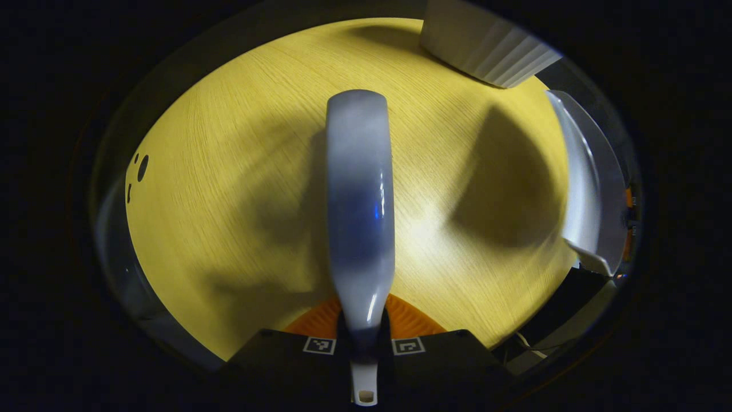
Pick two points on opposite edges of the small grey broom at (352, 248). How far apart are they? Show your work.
True size ≈ 3.4 cm
Edge pixels: (329, 249), (394, 247)
Size in pixels = √((394 - 329)² + (249 - 247)²) = 65 px
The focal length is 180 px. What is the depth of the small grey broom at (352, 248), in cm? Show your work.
Distance from the camera = focal length × true size / size in pixels = 180 × 3.4 / 65 = 9.4 cm
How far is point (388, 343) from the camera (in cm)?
6.1
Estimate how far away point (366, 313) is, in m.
0.084
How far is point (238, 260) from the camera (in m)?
0.137
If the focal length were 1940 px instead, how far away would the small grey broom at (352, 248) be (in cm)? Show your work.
Distance from the camera = focal length × true size / size in pixels = 1940 × 3.4 / 65 = 101.5 cm
